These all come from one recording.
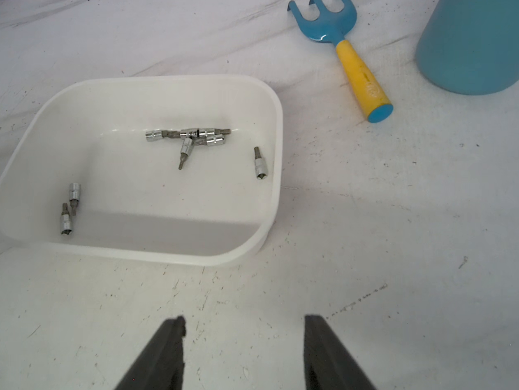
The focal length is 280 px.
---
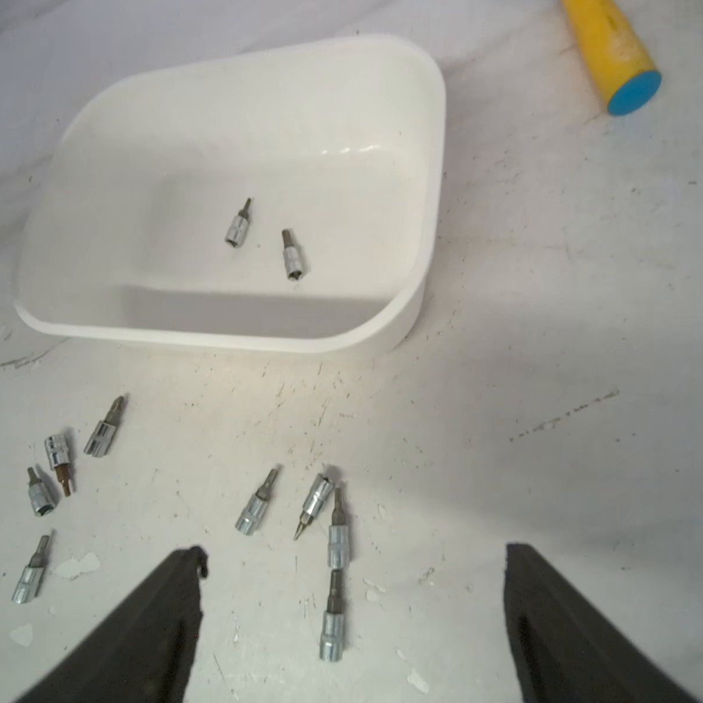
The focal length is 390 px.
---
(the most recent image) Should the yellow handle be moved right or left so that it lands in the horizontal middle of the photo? left
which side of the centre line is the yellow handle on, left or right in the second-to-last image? right
